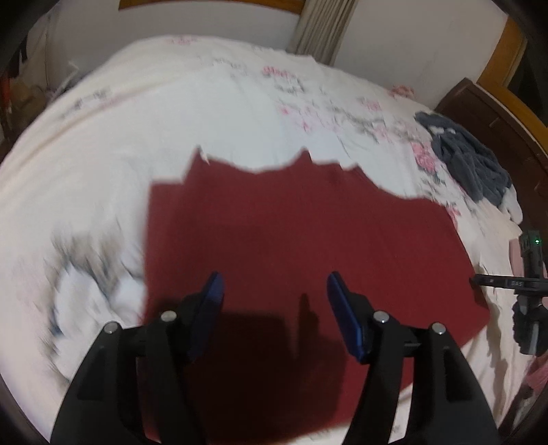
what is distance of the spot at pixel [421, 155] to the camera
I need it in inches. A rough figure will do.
approximately 20 inches
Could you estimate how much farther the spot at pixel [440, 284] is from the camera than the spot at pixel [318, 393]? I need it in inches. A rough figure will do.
approximately 5 inches
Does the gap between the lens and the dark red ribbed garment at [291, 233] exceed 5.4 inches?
yes
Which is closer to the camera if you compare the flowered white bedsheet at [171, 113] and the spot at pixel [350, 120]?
the flowered white bedsheet at [171, 113]
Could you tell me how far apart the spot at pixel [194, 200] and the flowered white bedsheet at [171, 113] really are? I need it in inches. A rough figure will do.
approximately 9 inches
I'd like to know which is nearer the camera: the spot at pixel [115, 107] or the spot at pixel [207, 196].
the spot at pixel [207, 196]
